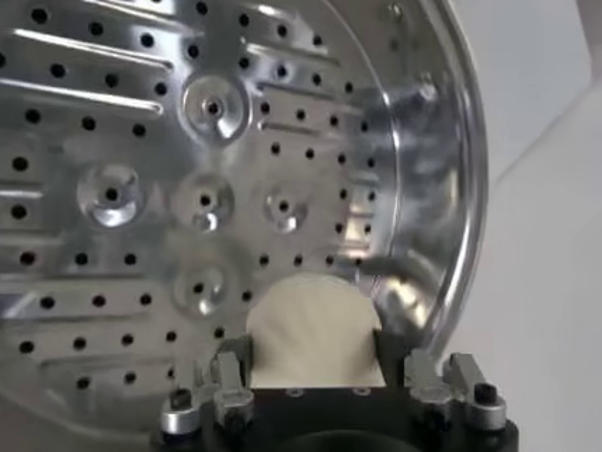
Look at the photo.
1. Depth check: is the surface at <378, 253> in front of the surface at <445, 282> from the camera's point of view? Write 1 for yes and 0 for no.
0
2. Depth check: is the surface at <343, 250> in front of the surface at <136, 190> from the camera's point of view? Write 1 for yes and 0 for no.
0
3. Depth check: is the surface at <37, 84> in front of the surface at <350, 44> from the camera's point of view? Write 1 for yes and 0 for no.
1
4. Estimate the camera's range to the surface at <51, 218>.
Its depth is about 228 millimetres.
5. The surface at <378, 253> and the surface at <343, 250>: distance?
Roughly 29 millimetres.
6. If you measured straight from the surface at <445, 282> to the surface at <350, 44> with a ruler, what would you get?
162 millimetres or so.
